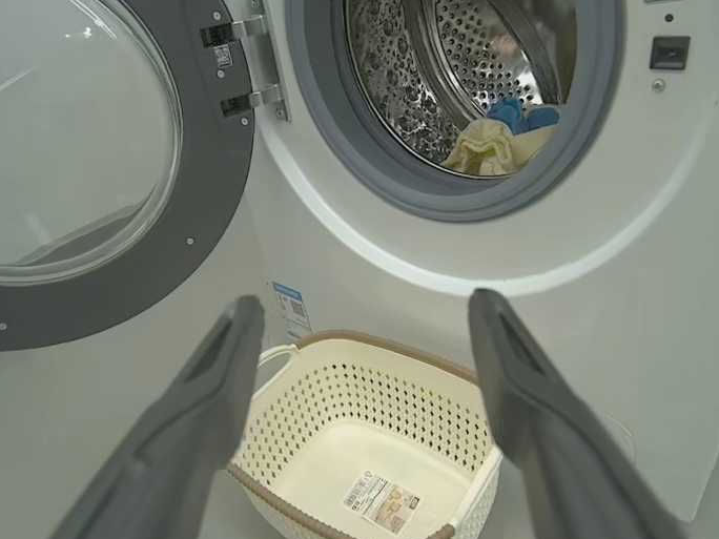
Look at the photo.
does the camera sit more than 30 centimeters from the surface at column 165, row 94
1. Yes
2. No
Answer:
1.
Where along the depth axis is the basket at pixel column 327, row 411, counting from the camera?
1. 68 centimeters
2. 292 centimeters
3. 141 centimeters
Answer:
1.
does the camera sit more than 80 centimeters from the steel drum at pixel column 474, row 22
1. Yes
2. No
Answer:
2.
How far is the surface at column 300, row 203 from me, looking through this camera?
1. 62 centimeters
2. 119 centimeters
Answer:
1.
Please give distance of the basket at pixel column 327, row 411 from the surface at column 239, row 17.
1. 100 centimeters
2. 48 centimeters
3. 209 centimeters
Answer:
2.
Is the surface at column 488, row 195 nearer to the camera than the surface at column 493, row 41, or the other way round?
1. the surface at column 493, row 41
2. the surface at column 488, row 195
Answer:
2.
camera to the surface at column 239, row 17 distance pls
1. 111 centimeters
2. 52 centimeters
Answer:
2.
